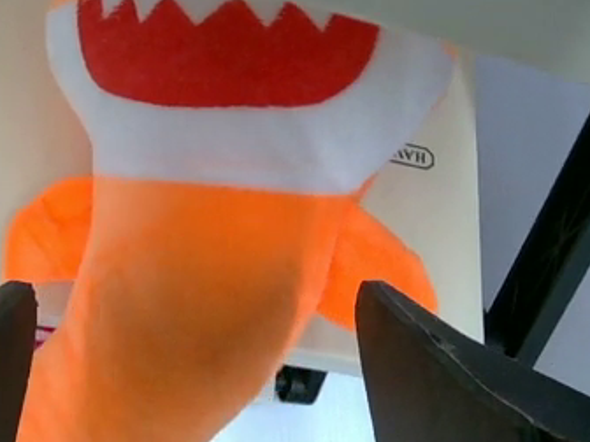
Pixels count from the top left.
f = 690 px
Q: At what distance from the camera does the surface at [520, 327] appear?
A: 10.8 in
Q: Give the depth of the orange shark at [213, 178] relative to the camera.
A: 6.6 in
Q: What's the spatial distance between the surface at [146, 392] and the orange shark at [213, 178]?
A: 2.2 in
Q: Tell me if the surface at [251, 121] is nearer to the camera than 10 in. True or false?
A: true
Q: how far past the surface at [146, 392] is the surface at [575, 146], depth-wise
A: 3.6 in
